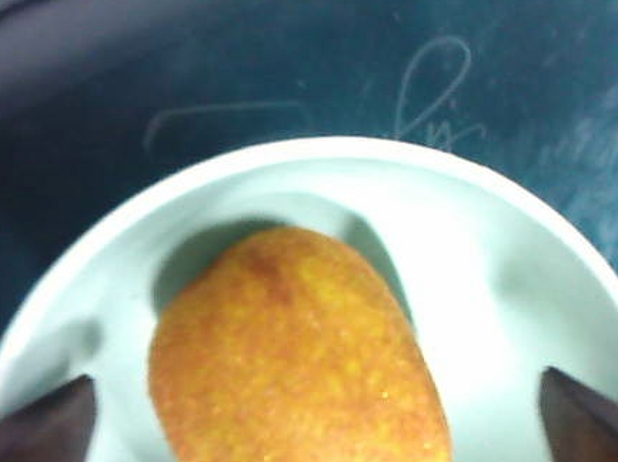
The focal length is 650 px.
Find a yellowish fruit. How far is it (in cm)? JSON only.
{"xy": [297, 395], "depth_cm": 12.1}
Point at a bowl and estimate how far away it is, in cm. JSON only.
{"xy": [524, 304], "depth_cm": 15.2}
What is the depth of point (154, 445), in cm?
16.1
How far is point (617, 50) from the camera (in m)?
0.165
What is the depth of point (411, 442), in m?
0.128
